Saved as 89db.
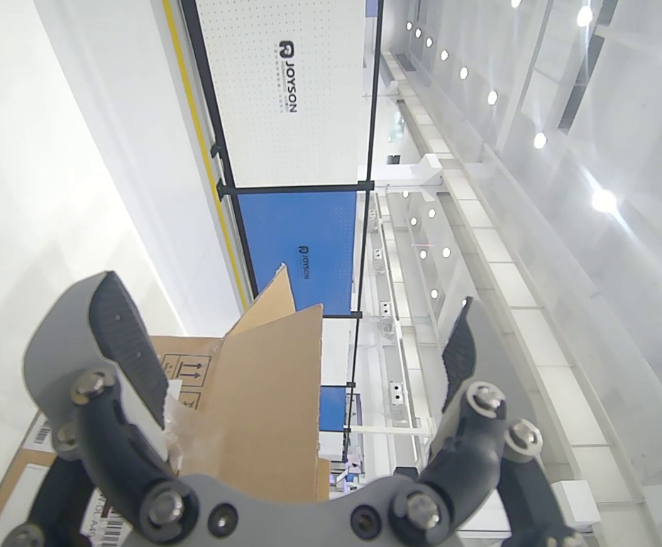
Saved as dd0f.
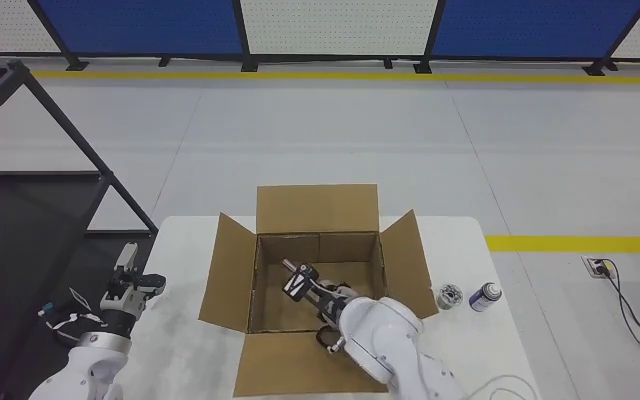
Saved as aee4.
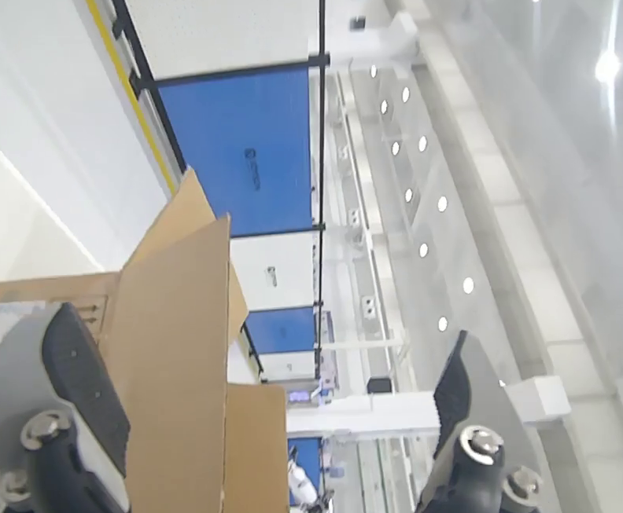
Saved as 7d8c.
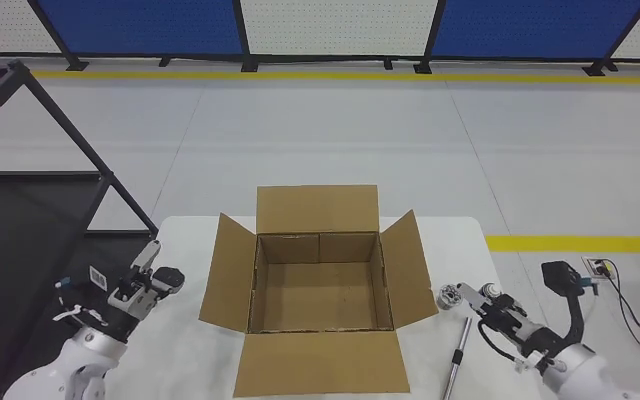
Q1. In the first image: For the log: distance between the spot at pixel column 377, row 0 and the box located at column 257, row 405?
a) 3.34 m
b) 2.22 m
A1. b) 2.22 m

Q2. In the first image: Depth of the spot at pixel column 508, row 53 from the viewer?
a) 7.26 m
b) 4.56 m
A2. a) 7.26 m

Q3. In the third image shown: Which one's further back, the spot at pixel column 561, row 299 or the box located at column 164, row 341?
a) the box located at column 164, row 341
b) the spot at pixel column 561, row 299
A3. b) the spot at pixel column 561, row 299

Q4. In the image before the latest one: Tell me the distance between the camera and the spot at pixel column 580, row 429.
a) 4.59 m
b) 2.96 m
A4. a) 4.59 m

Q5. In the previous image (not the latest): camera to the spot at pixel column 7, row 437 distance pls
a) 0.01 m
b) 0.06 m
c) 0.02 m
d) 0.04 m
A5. b) 0.06 m

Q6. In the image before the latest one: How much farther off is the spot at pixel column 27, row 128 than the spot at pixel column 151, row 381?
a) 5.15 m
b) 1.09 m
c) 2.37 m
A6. b) 1.09 m

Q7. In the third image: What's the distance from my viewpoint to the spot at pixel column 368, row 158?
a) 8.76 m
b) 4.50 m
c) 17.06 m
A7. a) 8.76 m

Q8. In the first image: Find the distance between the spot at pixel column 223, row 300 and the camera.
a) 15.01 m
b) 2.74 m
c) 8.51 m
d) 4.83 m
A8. b) 2.74 m

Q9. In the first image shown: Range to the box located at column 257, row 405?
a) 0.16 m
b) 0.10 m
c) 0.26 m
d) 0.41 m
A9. c) 0.26 m

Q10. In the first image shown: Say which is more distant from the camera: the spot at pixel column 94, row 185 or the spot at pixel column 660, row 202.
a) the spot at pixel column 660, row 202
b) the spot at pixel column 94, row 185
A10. a) the spot at pixel column 660, row 202

